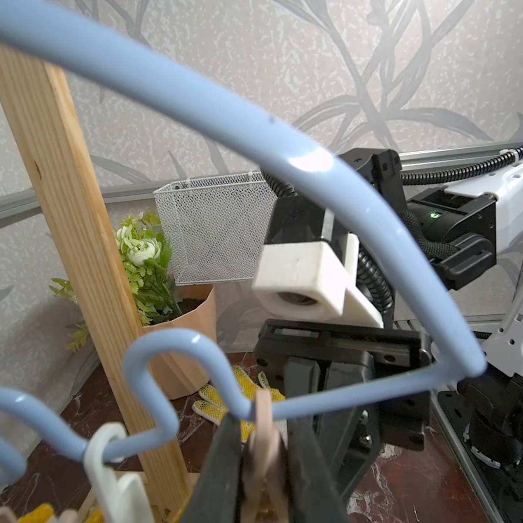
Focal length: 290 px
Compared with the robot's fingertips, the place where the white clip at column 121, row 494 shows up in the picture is lower.
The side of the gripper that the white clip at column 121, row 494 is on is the left.
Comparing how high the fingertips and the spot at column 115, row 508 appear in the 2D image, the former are higher.
